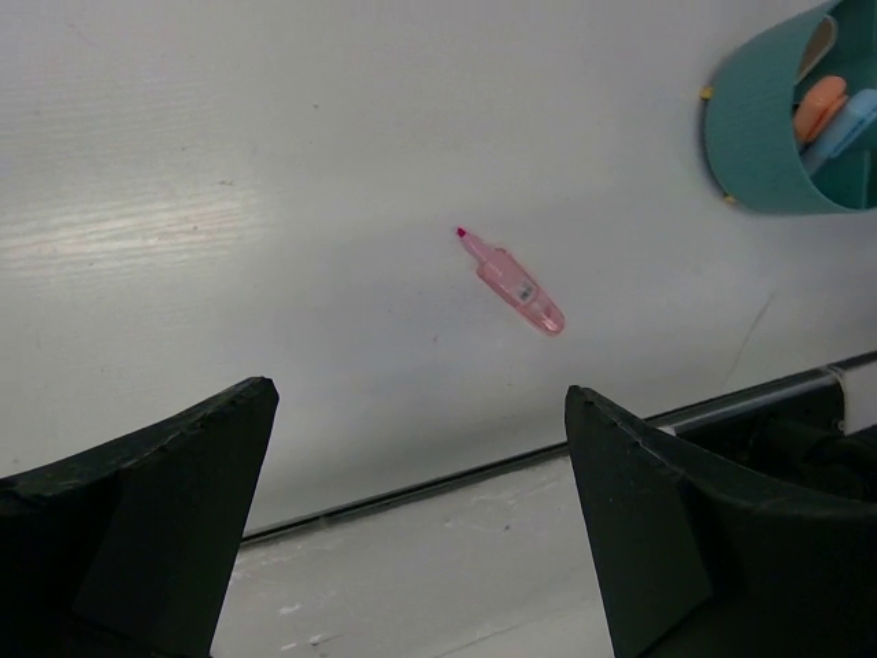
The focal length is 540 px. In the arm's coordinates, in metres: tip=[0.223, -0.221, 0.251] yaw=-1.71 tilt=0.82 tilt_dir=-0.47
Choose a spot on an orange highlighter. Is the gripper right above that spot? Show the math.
Orange highlighter: at (826, 96)
Going straight down, the gripper lands at: (317, 317)
Offset right in the picture ≈ 0.297 m
Offset up in the picture ≈ 0.144 m
Picture right, in the arm's axes = (cos(yaw), sin(yaw)) = (cos(-1.71), sin(-1.71)) = (-0.139, -0.990)
Picture up, in the arm's axes = (-sin(yaw), cos(yaw)) = (0.990, -0.139)
Move = offset right × picture right + offset up × picture up = 0.297 × (-0.139, -0.990) + 0.144 × (0.990, -0.139) = (0.101, -0.314) m
Target = tip + move = (0.223, -0.221) + (0.101, -0.314) = (0.324, -0.535) m
Distance to move = √(0.101² + (-0.314)²) = 0.330 m
Lined up (within 0.02 m)? 0.330 ≥ 0.02, so no
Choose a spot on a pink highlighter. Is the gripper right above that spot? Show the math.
Pink highlighter: at (500, 270)
Going straight down, the gripper lands at: (317, 317)
Offset right in the picture ≈ 0.132 m
Offset up in the picture ≈ 0.034 m
Picture right, in the arm's axes = (cos(yaw), sin(yaw)) = (cos(-1.71), sin(-1.71)) = (-0.139, -0.990)
Picture up, in the arm's axes = (-sin(yaw), cos(yaw)) = (0.990, -0.139)
Move = offset right × picture right + offset up × picture up = 0.132 × (-0.139, -0.990) + 0.034 × (0.990, -0.139) = (0.015, -0.135) m
Target = tip + move = (0.223, -0.221) + (0.015, -0.135) = (0.238, -0.356) m
Distance to move = √(0.015² + (-0.135)²) = 0.136 m
Lined up (within 0.02 m)? 0.136 ≥ 0.02, so no
